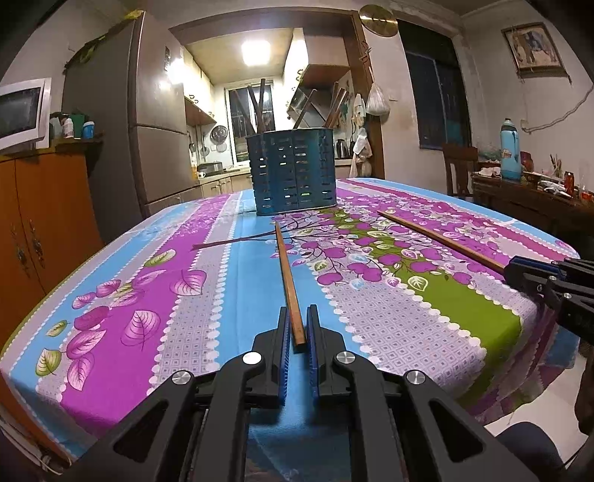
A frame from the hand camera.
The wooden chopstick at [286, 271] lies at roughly 7.3 inches from the camera.
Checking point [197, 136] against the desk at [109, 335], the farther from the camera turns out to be point [197, 136].
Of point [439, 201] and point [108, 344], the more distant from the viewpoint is point [439, 201].
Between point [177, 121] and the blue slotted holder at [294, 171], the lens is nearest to the blue slotted holder at [294, 171].
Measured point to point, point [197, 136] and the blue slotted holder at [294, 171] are 138.7 inches apart.
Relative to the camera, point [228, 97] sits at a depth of 123.4 inches.
